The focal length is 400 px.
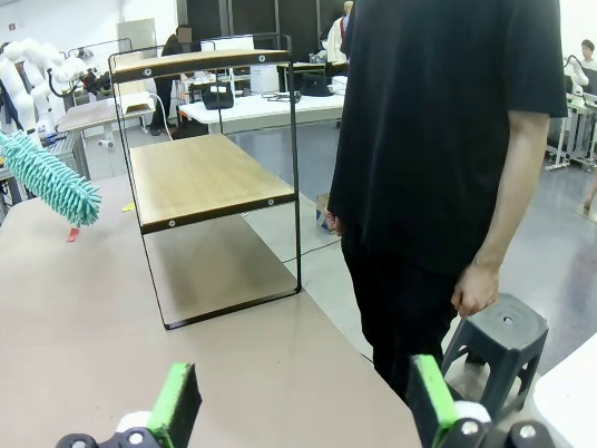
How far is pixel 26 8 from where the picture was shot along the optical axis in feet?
13.65

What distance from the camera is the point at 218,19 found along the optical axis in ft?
20.66

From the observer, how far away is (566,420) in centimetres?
34.5

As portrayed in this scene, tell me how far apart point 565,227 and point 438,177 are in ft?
8.59

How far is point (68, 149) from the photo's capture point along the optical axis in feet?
6.69

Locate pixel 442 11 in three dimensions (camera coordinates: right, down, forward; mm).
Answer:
(207, -305, 494)

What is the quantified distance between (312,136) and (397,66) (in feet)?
13.78

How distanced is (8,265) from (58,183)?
0.21 meters

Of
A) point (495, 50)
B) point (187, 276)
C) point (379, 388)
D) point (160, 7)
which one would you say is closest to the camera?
point (379, 388)

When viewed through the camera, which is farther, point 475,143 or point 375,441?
point 475,143

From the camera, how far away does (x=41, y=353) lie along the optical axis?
1.538 feet

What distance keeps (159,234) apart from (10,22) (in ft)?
18.99

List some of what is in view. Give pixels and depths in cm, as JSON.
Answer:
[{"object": "dark stool", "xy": [499, 339], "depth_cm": 103.6}]

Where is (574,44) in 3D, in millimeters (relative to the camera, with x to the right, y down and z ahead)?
(3576, -2385, 3959)

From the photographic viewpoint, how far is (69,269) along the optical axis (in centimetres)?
67.0

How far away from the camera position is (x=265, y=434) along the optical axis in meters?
0.38

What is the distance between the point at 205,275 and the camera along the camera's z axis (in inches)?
25.38

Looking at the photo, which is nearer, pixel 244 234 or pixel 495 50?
pixel 495 50
